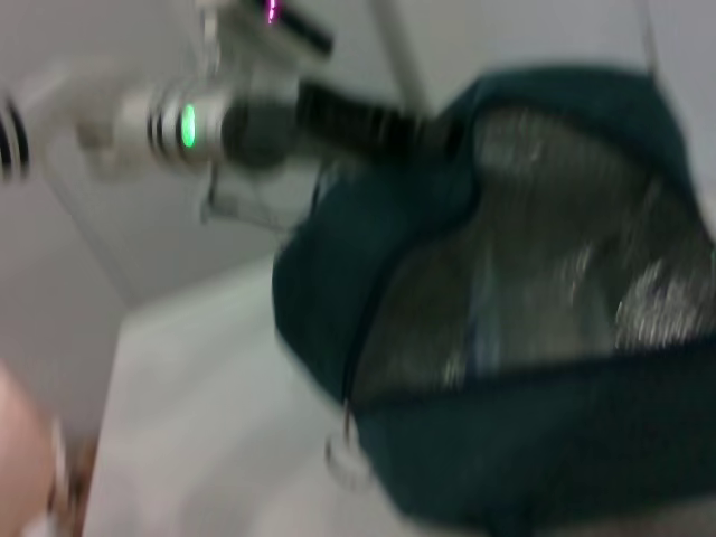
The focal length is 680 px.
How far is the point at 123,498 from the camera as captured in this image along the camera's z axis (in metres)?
0.447

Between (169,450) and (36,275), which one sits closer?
(169,450)

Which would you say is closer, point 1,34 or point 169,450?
point 169,450

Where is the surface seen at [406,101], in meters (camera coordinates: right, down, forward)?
(0.071, -0.295, 1.179)

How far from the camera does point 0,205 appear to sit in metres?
1.154

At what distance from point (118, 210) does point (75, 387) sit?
1.255 feet

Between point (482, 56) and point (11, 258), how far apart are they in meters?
0.871

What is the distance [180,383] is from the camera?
21.39 inches

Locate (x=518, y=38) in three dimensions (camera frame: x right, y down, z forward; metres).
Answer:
(0.173, -0.263, 0.772)

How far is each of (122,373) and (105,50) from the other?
0.700m

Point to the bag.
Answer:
(369,257)

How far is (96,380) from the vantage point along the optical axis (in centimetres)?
135.1

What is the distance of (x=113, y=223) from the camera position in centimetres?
122.4

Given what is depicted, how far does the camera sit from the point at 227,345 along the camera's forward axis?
572 mm

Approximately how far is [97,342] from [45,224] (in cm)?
25.9

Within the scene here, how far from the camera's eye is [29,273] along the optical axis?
122.0 cm

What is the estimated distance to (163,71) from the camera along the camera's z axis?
1127mm

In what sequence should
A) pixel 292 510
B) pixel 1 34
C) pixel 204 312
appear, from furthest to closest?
pixel 1 34
pixel 204 312
pixel 292 510
